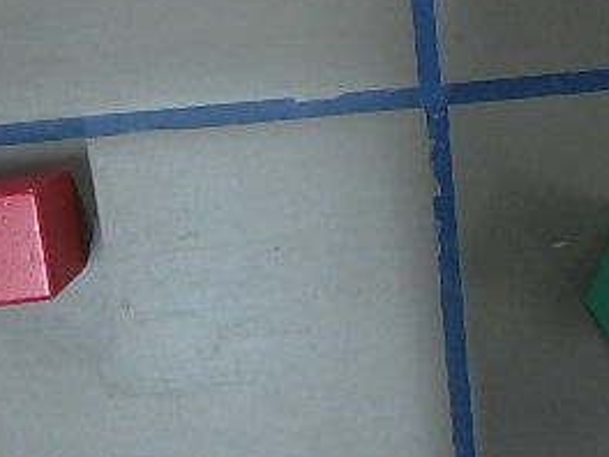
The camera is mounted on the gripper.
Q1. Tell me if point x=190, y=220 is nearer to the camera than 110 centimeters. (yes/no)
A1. Yes.

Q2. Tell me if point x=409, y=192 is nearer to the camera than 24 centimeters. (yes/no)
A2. No.

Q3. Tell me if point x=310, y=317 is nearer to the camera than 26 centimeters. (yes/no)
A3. No.

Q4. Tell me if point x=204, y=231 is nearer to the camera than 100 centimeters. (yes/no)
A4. Yes.

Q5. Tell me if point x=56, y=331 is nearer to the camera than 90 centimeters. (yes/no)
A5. Yes.

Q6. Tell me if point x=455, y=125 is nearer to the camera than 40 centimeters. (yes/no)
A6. No.

